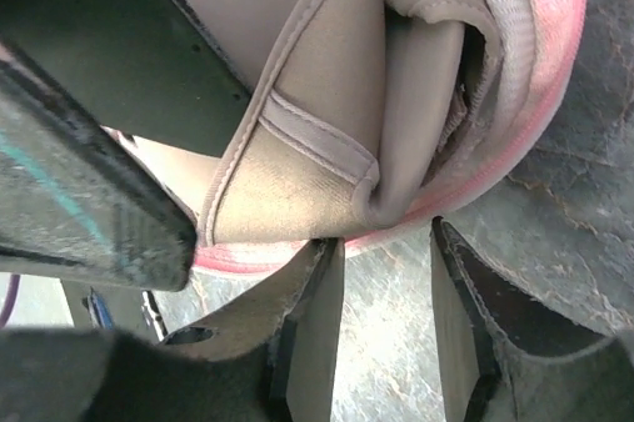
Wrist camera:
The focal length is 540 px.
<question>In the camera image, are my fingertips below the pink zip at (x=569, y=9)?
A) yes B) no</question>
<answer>A</answer>
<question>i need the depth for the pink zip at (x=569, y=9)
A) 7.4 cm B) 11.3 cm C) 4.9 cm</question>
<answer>B</answer>
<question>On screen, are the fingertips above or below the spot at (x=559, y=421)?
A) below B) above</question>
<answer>B</answer>
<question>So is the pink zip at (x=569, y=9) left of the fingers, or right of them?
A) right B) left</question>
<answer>A</answer>
